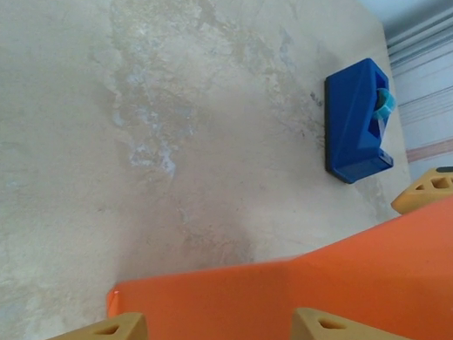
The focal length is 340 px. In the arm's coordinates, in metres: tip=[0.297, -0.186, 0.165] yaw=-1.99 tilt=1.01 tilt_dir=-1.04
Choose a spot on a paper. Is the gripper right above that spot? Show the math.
Paper: pixel (225, 320)
Spot straight below the gripper: (43, 314)
Error right in the image ~ 0.044 m
Error up in the image ~ -0.001 m
Image right, in the arm's axes = (cos(yaw), sin(yaw)) = (cos(-1.99), sin(-1.99)) = (-0.407, -0.913)
Image up, in the arm's axes = (-sin(yaw), cos(yaw)) = (0.913, -0.407)
Move = error right * image right + error up * image up = 0.044 * (-0.407, -0.913) + (-0.001) * (0.913, -0.407) = (-0.019, -0.040) m
Target = tip + move = (0.297, -0.186) + (-0.019, -0.040) = (0.278, -0.226) m
Distance to move = sqrt((-0.019)**2 + (-0.040)**2) = 0.044 m
Lined up (within 0.02 m)? 0.044 >= 0.02, so no
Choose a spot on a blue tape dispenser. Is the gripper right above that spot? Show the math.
Blue tape dispenser: pixel (358, 120)
Spot straight below the gripper: (43, 314)
Error right in the image ~ 0.326 m
Error up in the image ~ 0.233 m
Image right, in the arm's axes = (cos(yaw), sin(yaw)) = (cos(-1.99), sin(-1.99)) = (-0.407, -0.913)
Image up, in the arm's axes = (-sin(yaw), cos(yaw)) = (0.913, -0.407)
Move = error right * image right + error up * image up = 0.326 * (-0.407, -0.913) + 0.233 * (0.913, -0.407) = (0.080, -0.392) m
Target = tip + move = (0.297, -0.186) + (0.080, -0.392) = (0.377, -0.578) m
Distance to move = sqrt(0.080**2 + (-0.392)**2) = 0.400 m
Lined up (within 0.02 m)? 0.400 >= 0.02, so no
